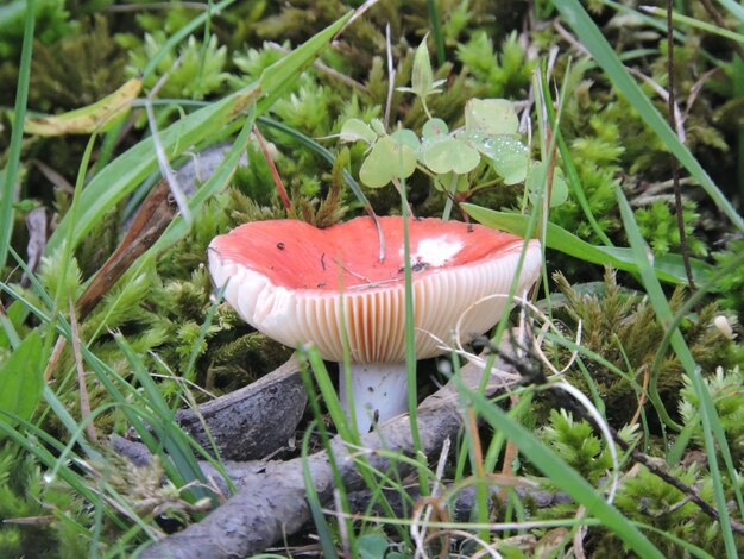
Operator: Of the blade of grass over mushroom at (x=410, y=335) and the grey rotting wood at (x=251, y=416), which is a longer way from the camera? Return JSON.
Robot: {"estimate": "grey rotting wood"}
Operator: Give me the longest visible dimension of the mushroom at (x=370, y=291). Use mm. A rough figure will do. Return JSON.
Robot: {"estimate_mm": 59}
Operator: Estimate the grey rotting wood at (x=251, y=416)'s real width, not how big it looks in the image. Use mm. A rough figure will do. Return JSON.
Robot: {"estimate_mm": 14}
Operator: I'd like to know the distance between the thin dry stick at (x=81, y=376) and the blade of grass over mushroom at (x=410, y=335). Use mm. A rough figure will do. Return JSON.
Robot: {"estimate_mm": 59}
